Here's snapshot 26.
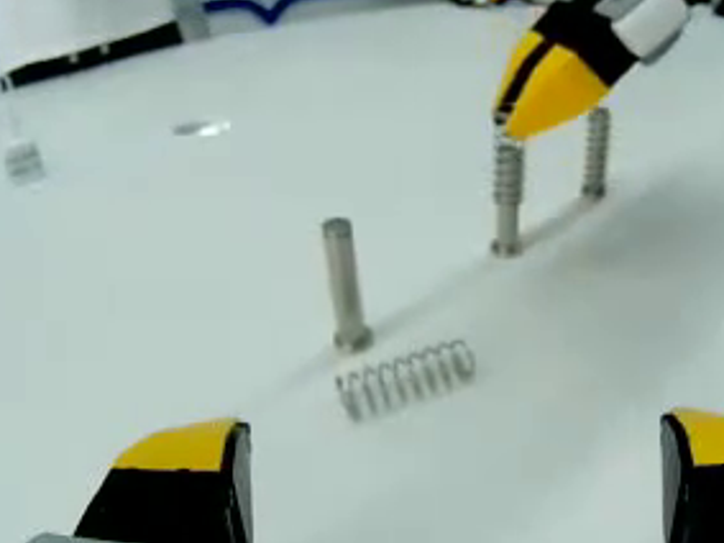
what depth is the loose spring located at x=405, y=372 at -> 218 millimeters.
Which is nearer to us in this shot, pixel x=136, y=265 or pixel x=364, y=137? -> Pixel x=136, y=265.
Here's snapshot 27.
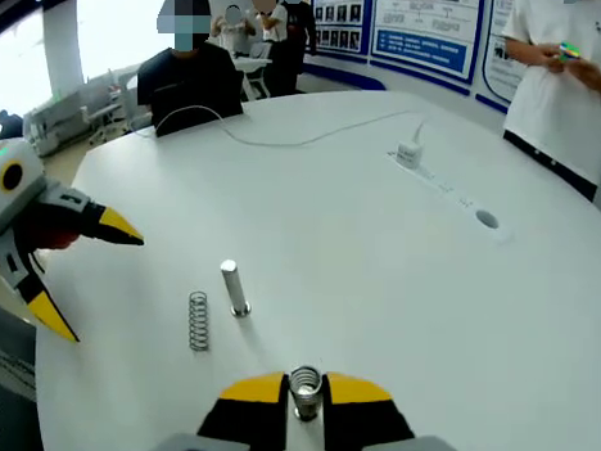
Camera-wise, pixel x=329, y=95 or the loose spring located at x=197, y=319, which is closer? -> The loose spring located at x=197, y=319.
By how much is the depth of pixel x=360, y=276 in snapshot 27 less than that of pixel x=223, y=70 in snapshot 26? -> 475 millimeters.
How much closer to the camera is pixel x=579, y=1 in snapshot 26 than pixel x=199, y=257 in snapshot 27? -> 50 millimeters.
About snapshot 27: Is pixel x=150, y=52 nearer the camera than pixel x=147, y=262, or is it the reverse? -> Pixel x=147, y=262.
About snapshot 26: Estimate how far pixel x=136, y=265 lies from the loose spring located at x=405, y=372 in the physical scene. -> 175 millimeters.
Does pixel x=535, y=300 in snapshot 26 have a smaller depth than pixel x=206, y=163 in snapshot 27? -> Yes.
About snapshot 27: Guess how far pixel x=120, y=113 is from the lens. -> 3019 millimeters.
